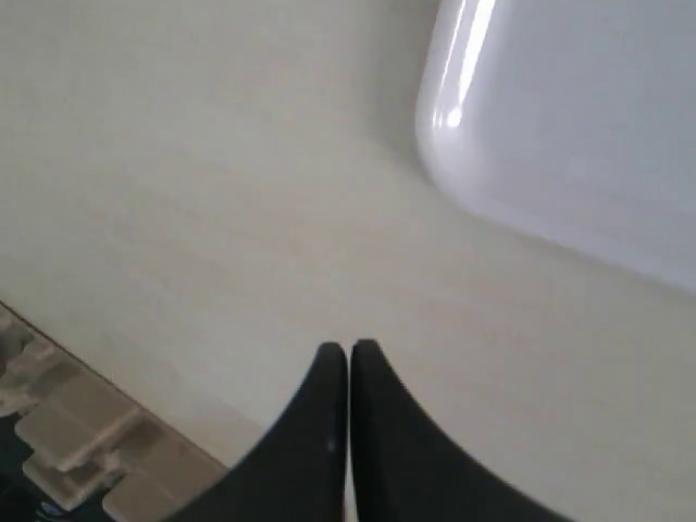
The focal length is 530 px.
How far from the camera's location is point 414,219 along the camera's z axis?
20.3 centimetres

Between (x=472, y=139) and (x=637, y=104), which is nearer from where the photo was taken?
(x=637, y=104)

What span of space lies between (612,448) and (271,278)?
155 millimetres

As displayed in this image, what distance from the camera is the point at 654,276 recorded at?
161 millimetres

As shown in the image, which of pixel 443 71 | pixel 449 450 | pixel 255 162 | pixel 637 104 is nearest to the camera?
pixel 449 450

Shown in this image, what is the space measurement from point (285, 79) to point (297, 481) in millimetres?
175

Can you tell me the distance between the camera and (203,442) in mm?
331

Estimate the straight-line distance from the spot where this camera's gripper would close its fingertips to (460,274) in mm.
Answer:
93

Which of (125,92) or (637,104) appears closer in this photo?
(637,104)

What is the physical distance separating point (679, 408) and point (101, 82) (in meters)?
0.283

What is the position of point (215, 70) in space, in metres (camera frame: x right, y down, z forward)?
(-0.056, -0.072, 0.231)

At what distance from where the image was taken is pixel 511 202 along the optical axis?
177 mm

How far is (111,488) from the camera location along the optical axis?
350 mm

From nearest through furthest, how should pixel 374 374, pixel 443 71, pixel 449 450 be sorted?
pixel 449 450
pixel 374 374
pixel 443 71

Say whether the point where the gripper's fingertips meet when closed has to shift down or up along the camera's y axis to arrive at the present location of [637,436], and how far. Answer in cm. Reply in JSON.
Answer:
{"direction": "down", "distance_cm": 3.6}

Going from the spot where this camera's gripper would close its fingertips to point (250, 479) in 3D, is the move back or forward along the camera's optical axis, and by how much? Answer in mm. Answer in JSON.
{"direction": "back", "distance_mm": 53}

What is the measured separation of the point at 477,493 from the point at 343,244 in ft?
0.539

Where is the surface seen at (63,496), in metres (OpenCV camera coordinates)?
(-0.183, 0.166, 0.349)

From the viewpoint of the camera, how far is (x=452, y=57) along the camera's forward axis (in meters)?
0.172

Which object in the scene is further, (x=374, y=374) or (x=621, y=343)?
(x=621, y=343)

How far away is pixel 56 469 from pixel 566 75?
1.239 feet

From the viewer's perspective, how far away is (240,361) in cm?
28.7

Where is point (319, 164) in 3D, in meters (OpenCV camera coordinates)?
(-0.011, -0.030, 0.218)

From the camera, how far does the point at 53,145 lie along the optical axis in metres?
0.311

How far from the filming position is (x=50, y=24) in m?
0.278

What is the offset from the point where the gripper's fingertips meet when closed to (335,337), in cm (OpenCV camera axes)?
(-0.4, 1.3, 12.4)

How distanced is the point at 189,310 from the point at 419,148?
0.559 ft
